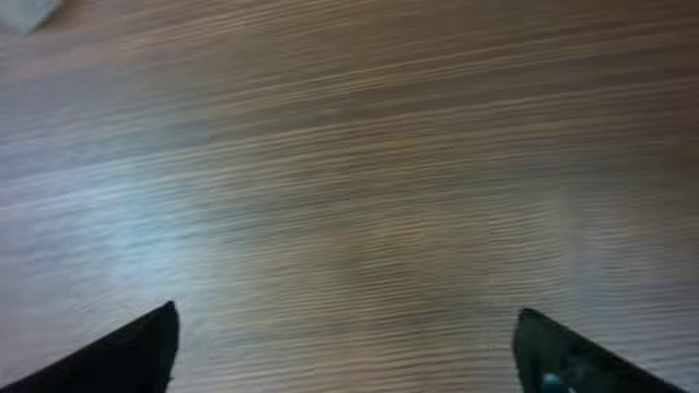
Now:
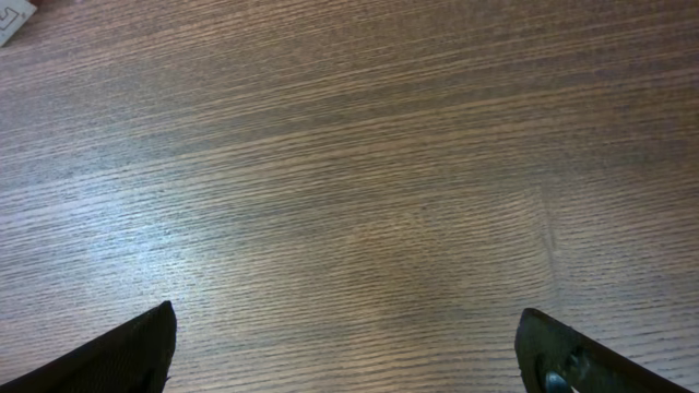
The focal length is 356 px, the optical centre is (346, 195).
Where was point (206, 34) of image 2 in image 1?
[238, 24]
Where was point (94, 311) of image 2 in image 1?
[116, 299]
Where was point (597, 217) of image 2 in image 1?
[630, 219]
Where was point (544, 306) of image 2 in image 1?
[571, 306]
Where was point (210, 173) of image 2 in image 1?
[237, 163]
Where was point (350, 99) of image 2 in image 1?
[380, 93]
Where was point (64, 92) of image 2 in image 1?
[93, 78]
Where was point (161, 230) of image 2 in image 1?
[185, 220]
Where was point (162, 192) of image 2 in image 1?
[188, 182]
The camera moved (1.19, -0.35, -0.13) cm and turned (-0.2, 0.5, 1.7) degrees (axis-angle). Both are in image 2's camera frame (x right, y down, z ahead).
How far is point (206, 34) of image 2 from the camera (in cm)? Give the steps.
In image 1: (238, 24)
Lens distortion: small
Without the rotation = (238, 24) rotated by (0.2, -0.5, -1.7) degrees = (229, 25)
Shift in x = 229 - 206 = 23 px
Pixels from centre = 229 - 346 = -117 px
Depth = (focal length * move right - pixels from centre * move ahead) / shift = (356 * 1.19 - (-117) * (-0.13)) / 23 = (423.64 - 15.21) / 23 = 408.43 / 23 = 17.8 cm
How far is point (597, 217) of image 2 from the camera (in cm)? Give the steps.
In image 1: (630, 219)
Lens distortion: small
Without the rotation = (630, 219) rotated by (0.2, -0.5, -1.7) degrees = (625, 209)
Shift in x = 625 - 597 = 28 px
Pixels from centre = 625 - 346 = 279 px
Depth = (focal length * move right - pixels from centre * move ahead) / shift = (356 * 1.19 - 279 * (-0.13)) / 28 = (423.64 - (-36.27)) / 28 = 459.91 / 28 = 16.4 cm
